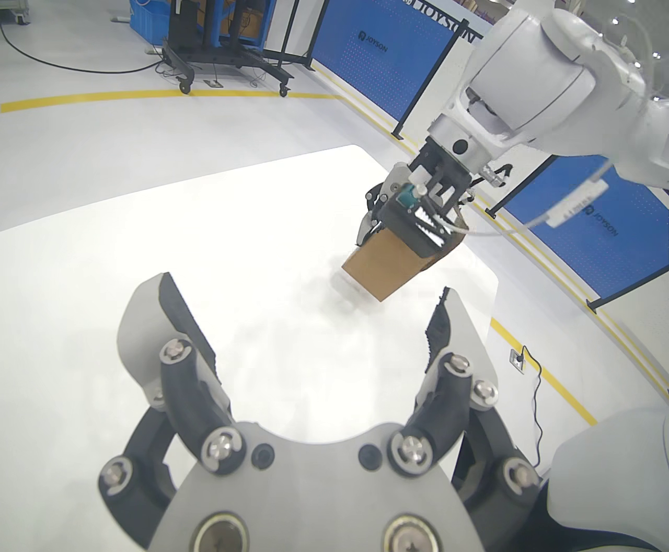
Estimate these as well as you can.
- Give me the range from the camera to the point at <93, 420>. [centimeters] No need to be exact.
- 21 centimeters
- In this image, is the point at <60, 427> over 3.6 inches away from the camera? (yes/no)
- yes
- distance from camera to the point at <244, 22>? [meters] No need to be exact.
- 2.26 meters
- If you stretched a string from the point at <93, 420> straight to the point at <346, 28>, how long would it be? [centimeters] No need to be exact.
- 389 centimeters
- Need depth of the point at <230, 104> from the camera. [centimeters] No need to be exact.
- 182 centimeters
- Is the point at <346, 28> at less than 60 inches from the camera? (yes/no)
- no
